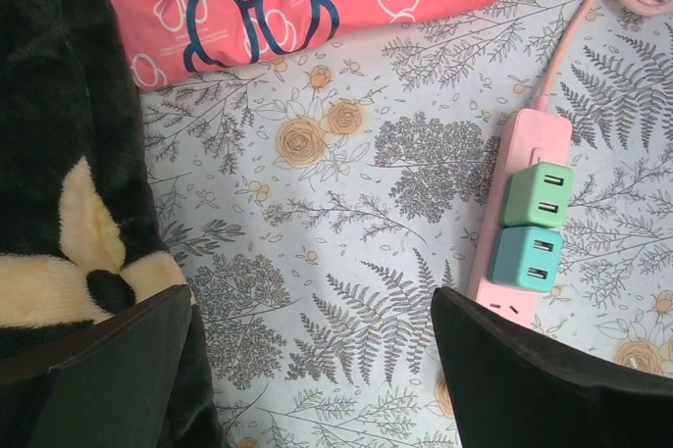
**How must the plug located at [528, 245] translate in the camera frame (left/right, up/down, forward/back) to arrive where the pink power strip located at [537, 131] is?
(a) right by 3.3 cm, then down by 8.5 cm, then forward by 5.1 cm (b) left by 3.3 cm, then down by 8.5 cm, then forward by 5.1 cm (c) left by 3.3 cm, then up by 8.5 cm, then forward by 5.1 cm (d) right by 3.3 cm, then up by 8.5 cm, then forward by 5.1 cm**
d

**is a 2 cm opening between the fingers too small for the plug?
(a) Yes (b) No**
a

